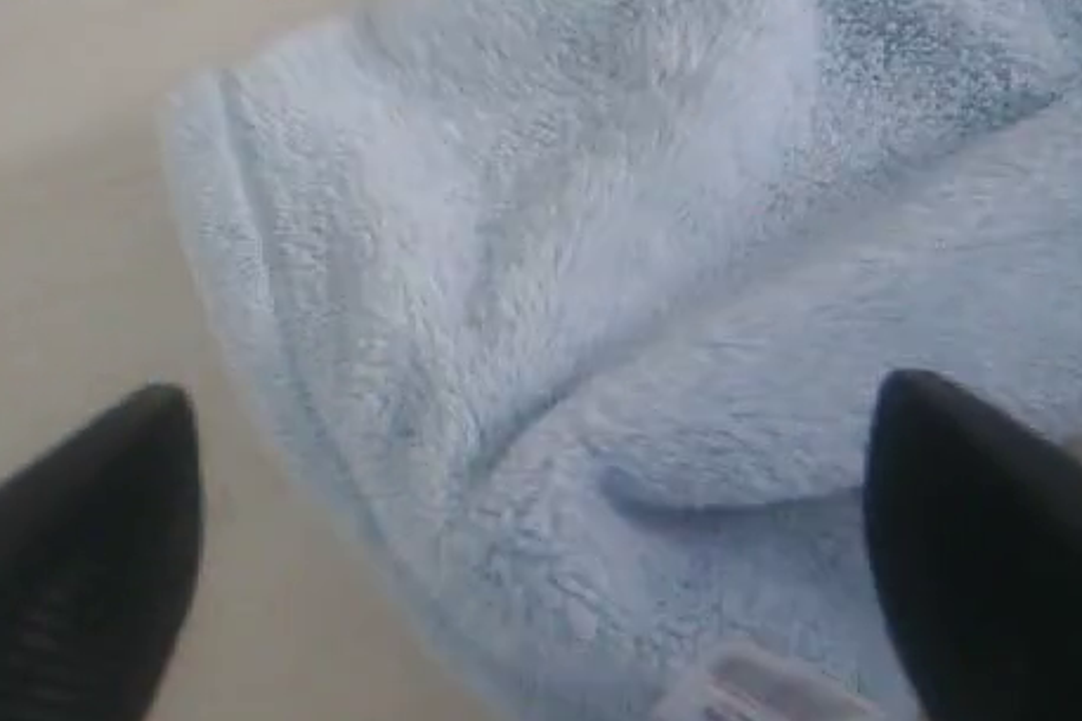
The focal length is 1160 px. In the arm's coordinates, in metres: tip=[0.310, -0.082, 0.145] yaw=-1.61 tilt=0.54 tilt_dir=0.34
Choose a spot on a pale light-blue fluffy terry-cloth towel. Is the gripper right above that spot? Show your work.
Pale light-blue fluffy terry-cloth towel: pixel (903, 69)
Where the gripper would land: (666, 444)
Gap right in the image: about 0.051 m
Gap up in the image: about 0.083 m
Image right, in the arm's axes = (cos(yaw), sin(yaw)) = (cos(-1.61), sin(-1.61)) = (-0.039, -0.999)
Image up, in the arm's axes = (-sin(yaw), cos(yaw)) = (0.999, -0.039)
Move = gap right * image right + gap up * image up = 0.051 * (-0.039, -0.999) + 0.083 * (0.999, -0.039) = (0.081, -0.054) m
Goal = tip + move = (0.310, -0.082) + (0.081, -0.054) = (0.391, -0.136) m
Length of the move = sqrt(0.081^2 + (-0.054)^2) = 0.097 m
Lined up (within 0.02 m)? 0.097 >= 0.02, so no
